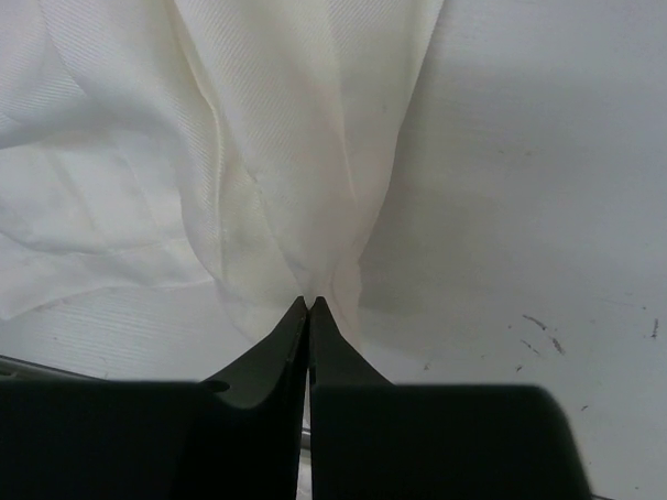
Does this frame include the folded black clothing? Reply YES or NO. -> NO
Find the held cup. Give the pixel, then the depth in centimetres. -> I can't find the held cup in this picture.
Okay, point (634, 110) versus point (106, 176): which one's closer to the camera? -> Point (634, 110)
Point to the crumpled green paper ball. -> I can't spot any crumpled green paper ball.
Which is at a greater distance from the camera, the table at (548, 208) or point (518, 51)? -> The table at (548, 208)
